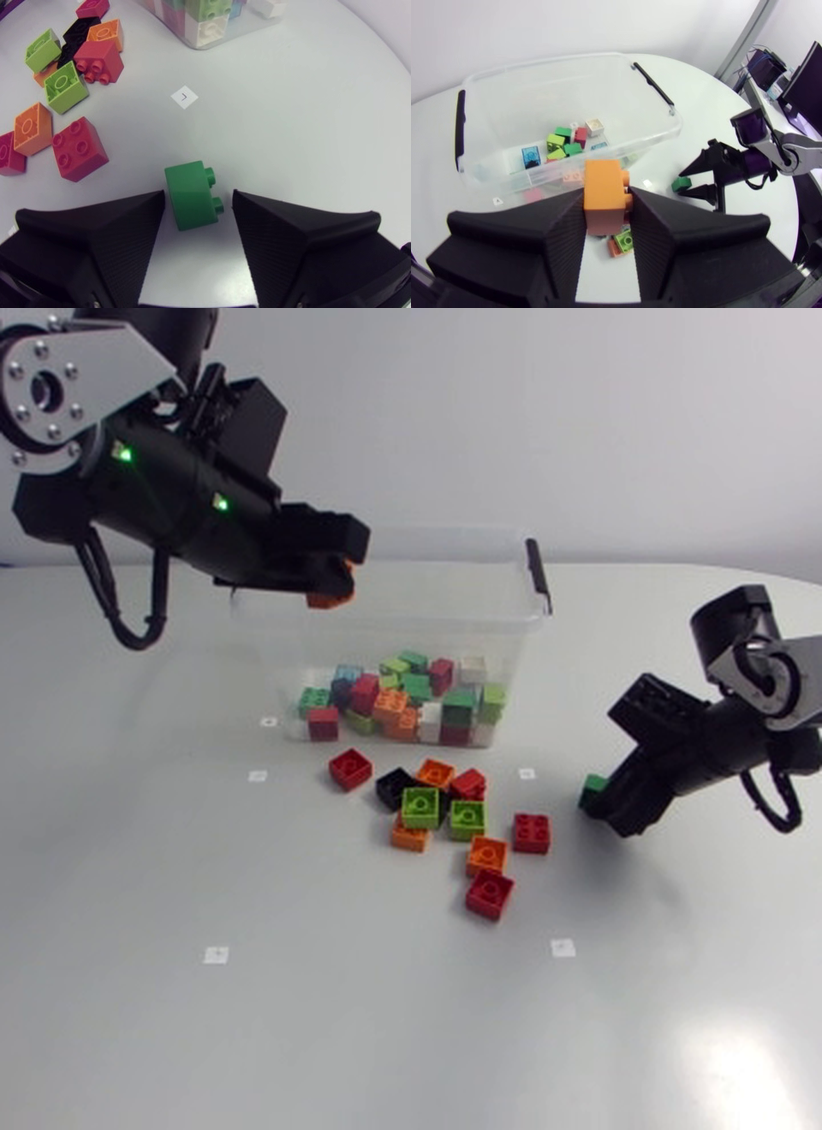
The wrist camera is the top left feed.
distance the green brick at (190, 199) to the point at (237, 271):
64 millimetres.
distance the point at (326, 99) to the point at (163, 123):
150 millimetres.
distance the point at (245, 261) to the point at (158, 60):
170 millimetres.
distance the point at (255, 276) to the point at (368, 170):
146 millimetres.
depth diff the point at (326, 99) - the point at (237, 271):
46 millimetres.
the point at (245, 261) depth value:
110 millimetres.
